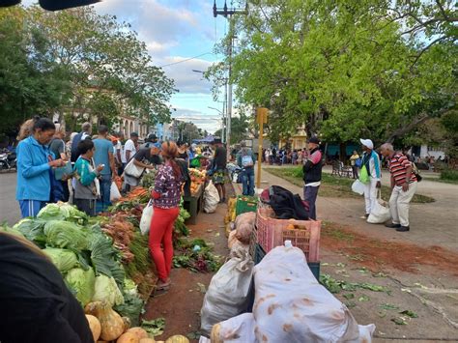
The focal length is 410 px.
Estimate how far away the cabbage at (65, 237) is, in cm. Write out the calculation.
Edges: (43, 231), (87, 239)
Real span ≈ 38.5 cm
Span in the image = √((87 − 43)² + (239 − 231)²) = 45 px
Distance from the camera = focal length × real span / span in the image = 410 × 38.5 / 45 = 350.8 cm
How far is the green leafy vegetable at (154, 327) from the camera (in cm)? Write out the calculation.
Edges: (141, 326), (165, 326)
Real span ≈ 24.2 cm
Span in the image = 165 − 141 = 24 px
Distance from the camera = focal length × real span / span in the image = 410 × 24.2 / 24 = 413.4 cm
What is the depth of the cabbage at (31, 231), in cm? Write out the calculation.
Edges: (13, 225), (45, 246)
Real span ≈ 33.1 cm
Span in the image = √((45 − 13)² + (246 − 225)²) = 38 px
Distance from the camera = focal length × real span / span in the image = 410 × 33.1 / 38 = 357.1 cm
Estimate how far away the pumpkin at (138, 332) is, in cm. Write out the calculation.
Edges: (131, 327), (147, 337)
Real span ≈ 15.3 cm
Span in the image = √((147 − 131)² + (337 − 327)²) = 19 px
Distance from the camera = focal length × real span / span in the image = 410 × 15.3 / 19 = 330.2 cm
